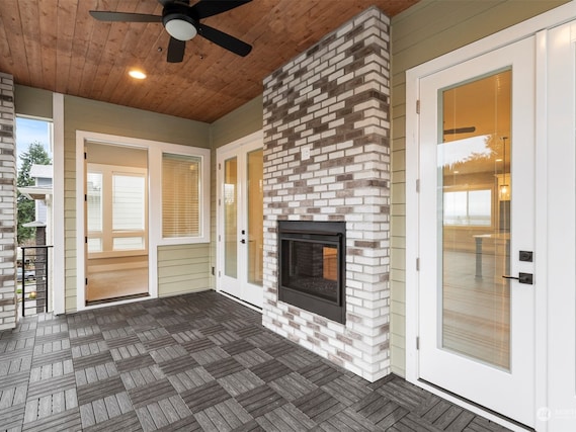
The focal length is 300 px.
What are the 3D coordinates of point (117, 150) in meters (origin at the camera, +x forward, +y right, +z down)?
(7.25, -4.14, -1.60)

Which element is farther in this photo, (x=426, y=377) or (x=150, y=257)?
(x=150, y=257)

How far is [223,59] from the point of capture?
3.25 meters

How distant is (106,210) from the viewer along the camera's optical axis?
7233 mm

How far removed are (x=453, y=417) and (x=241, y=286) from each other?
320 centimetres

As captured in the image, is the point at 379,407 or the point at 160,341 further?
the point at 160,341

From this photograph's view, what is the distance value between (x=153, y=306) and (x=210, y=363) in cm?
220

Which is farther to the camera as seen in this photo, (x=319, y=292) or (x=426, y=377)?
(x=319, y=292)

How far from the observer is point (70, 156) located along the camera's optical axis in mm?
4192

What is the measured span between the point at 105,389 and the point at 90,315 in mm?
2176

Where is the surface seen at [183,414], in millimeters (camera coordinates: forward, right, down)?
(2059, -721, 1369)

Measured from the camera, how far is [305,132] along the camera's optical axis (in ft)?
10.2

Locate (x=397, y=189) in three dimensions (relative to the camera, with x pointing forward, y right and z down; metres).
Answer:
(2.55, 0.93, -0.22)

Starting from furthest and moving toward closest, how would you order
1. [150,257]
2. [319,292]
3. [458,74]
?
1. [150,257]
2. [319,292]
3. [458,74]

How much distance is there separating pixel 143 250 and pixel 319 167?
254 inches

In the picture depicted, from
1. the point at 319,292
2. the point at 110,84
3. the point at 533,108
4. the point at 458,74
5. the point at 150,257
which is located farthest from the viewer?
the point at 150,257

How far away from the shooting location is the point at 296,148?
127 inches

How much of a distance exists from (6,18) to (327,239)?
3.42m

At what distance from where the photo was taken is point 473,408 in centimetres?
206

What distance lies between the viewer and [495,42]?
6.51 feet

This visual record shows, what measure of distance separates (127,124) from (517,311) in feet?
17.3

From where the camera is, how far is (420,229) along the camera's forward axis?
2391mm

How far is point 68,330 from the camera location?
11.6ft
